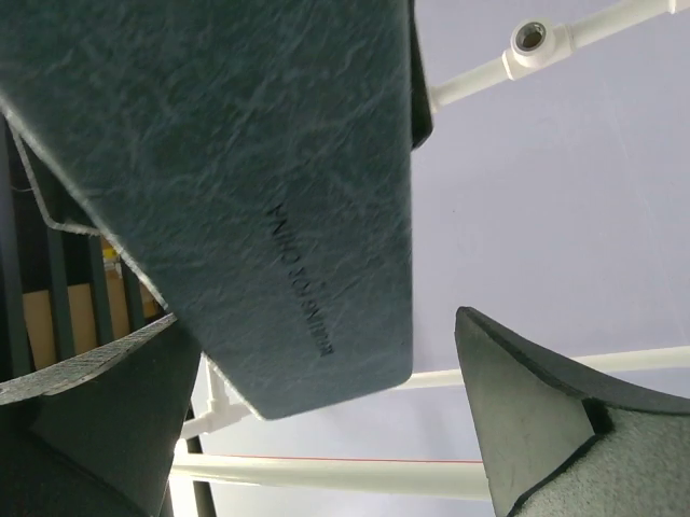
> Does the surface at (596, 307) or the case at (248, 183) sit farther from the camera?
Options: the surface at (596, 307) | the case at (248, 183)
the surface at (596, 307)
> What's the z-distance of the surface at (573, 296) from the camera?
Options: 126 centimeters | 30 centimeters | 259 centimeters | 61 centimeters
61 centimeters
> If you stretched a string from the surface at (457, 175) straight to the case at (248, 183), how long would it be?
Options: 66 centimeters | 36 centimeters | 11 centimeters | 20 centimeters
66 centimeters
> Where along the depth axis is the surface at (428, 172), counting from the camera?
Options: 72 centimeters | 123 centimeters
72 centimeters
